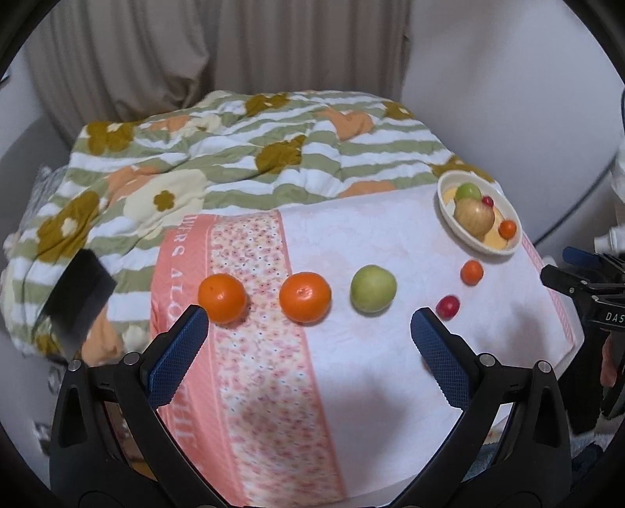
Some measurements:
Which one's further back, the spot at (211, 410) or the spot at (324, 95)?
The spot at (324, 95)
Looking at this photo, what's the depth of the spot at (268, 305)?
Approx. 280 millimeters
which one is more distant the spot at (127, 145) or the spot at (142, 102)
The spot at (142, 102)
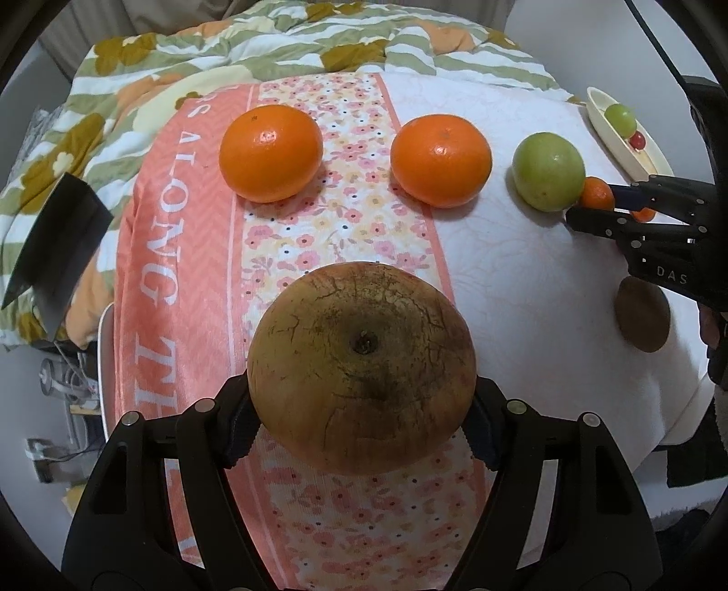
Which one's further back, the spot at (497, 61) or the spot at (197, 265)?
The spot at (497, 61)
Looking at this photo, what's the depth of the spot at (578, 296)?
Approx. 146 millimeters
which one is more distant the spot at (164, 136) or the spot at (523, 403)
The spot at (164, 136)
